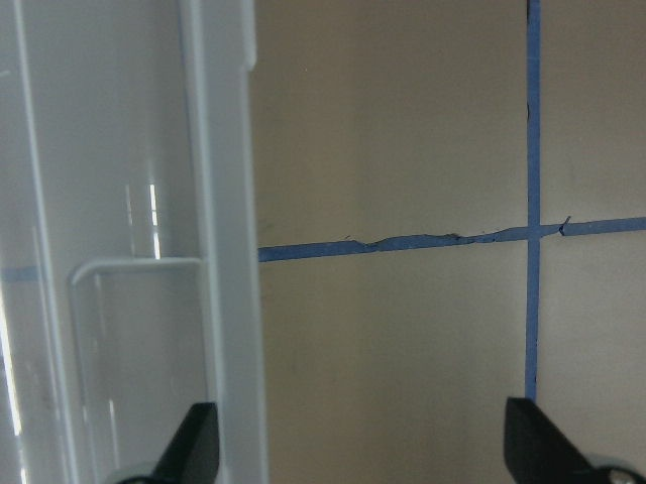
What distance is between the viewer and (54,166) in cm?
29.8

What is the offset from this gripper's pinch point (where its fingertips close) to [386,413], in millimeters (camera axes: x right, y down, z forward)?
(33, 75, 198)

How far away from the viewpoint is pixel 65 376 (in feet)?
1.05

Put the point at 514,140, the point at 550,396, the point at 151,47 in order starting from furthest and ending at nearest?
the point at 550,396 > the point at 514,140 > the point at 151,47

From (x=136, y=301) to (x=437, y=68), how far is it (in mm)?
262

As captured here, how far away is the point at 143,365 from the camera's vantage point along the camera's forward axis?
32.5 cm

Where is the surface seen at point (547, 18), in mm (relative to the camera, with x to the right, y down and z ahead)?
(154, -156, 328)

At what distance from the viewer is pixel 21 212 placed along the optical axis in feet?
0.98

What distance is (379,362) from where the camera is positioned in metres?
0.35

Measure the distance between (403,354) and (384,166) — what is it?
0.14 m

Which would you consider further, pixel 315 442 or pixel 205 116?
pixel 315 442

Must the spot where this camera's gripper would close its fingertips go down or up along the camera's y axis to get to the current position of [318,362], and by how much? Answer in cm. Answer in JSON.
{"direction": "down", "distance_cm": 3.1}

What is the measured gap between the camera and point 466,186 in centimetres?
33.9

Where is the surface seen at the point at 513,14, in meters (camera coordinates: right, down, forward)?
(0.128, -0.157, 0.324)

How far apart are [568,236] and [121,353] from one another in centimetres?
33.8

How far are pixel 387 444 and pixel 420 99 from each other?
26.0cm

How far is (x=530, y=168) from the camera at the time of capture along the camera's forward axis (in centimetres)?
34.4

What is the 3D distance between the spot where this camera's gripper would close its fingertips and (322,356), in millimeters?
186

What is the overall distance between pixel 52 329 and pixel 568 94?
15.66 inches

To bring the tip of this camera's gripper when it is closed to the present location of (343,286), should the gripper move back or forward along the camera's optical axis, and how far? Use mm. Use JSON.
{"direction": "forward", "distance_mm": 178}

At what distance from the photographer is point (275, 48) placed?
1.004ft

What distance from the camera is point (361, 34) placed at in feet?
1.02

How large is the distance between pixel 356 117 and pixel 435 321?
161mm

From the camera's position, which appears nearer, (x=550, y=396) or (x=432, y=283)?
(x=432, y=283)

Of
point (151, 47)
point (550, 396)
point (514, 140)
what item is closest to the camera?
point (151, 47)

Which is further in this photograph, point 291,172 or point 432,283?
point 432,283

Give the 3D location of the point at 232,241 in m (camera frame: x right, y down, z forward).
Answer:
(-0.066, 0.002, 0.321)
